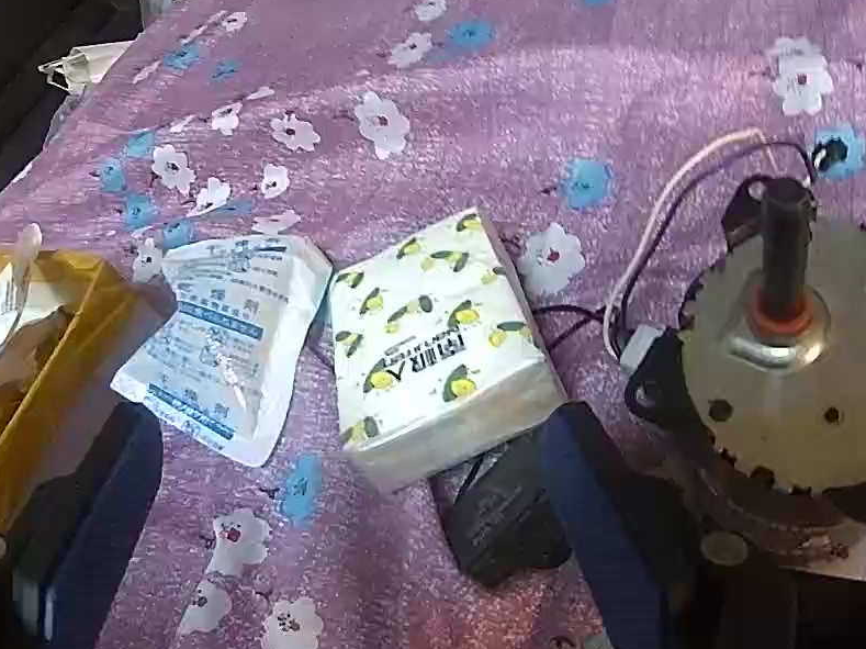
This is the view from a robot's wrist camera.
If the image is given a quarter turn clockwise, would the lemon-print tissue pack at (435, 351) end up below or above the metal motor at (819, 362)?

above

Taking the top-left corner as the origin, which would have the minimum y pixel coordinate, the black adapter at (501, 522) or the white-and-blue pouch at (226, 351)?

the white-and-blue pouch

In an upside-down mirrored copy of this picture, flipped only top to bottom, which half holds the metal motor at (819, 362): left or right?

right

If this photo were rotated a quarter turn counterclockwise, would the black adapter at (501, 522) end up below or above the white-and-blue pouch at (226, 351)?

above

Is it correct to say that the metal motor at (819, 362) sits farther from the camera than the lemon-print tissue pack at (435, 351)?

no

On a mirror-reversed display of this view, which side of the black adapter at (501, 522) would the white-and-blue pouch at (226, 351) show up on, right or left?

right

